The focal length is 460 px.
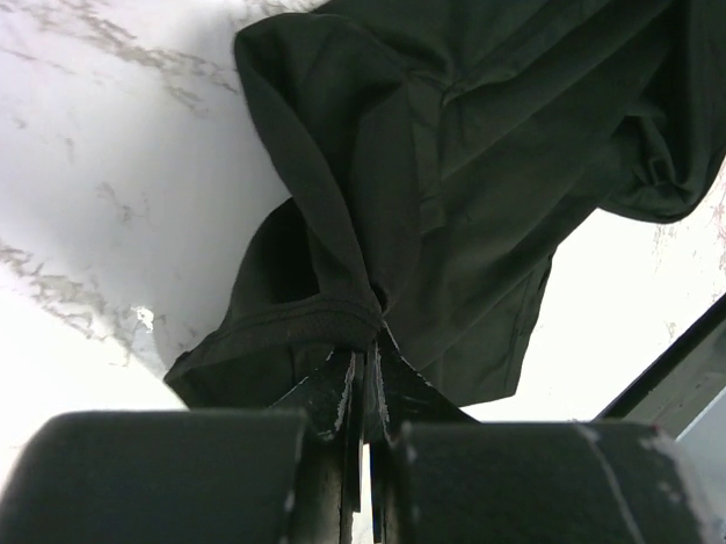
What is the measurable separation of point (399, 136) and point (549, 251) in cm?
15.9

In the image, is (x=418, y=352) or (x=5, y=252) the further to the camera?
(x=418, y=352)

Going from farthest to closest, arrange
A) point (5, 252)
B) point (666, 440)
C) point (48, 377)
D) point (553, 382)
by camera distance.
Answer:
point (553, 382) → point (48, 377) → point (5, 252) → point (666, 440)

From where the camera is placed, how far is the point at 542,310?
1.149ft

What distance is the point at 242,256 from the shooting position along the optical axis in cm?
22.6

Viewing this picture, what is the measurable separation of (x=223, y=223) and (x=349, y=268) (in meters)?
0.088

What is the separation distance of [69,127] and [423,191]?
162 mm

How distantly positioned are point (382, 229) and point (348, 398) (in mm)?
104

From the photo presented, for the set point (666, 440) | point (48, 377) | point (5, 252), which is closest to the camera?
point (666, 440)

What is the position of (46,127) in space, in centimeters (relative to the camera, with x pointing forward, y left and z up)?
(17.4, 12.1, 5.6)

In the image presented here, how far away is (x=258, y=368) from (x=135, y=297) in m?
0.070

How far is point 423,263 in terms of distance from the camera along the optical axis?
0.263m

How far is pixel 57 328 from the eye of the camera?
0.645 feet

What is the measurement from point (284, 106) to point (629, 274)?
343 mm

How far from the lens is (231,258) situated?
8.80 inches

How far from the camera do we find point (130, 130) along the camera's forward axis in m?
0.187

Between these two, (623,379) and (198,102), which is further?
(623,379)

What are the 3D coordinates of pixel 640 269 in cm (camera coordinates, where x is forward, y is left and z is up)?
(39.9, -24.9, 0.2)

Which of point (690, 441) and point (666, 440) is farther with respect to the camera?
point (690, 441)

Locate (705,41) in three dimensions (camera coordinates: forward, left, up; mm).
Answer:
(310, -239, 161)

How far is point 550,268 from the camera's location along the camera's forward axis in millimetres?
335

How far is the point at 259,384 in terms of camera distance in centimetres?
24.2

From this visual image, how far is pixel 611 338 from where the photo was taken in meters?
0.412
